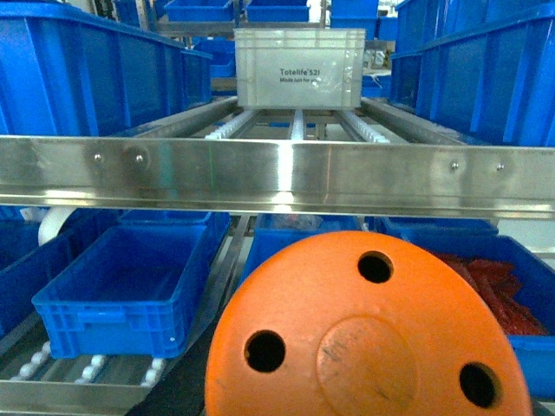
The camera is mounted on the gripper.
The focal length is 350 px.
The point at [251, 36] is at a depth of 0.981 m.
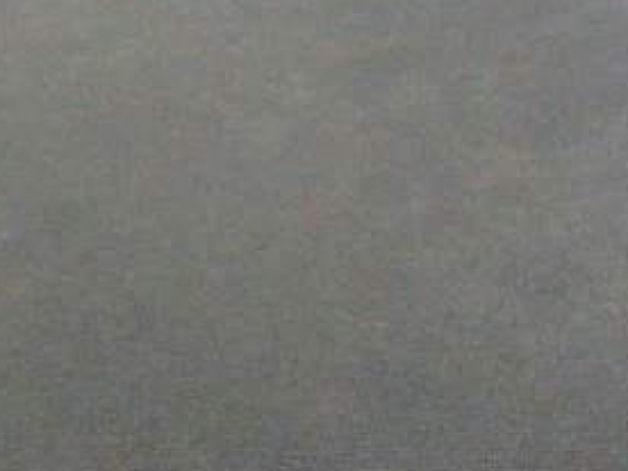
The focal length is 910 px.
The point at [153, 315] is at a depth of 0.324 m.
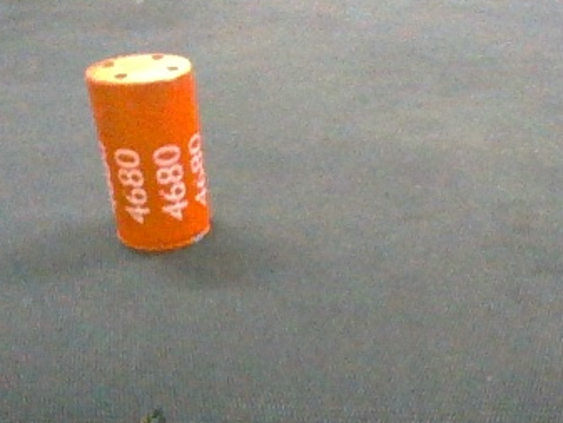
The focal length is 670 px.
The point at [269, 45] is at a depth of 0.769 m.
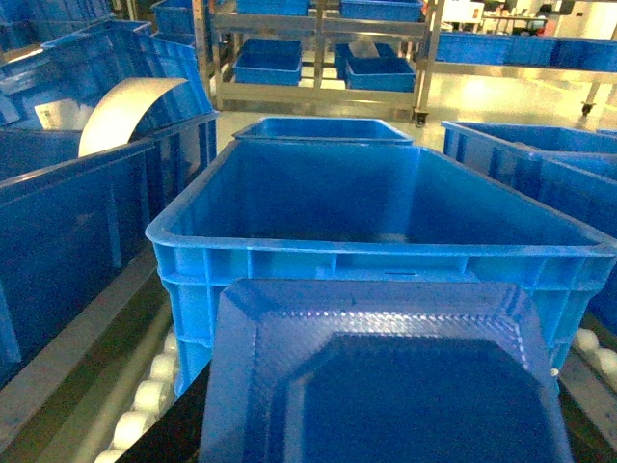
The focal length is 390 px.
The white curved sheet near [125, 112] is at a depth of 0.546 m.
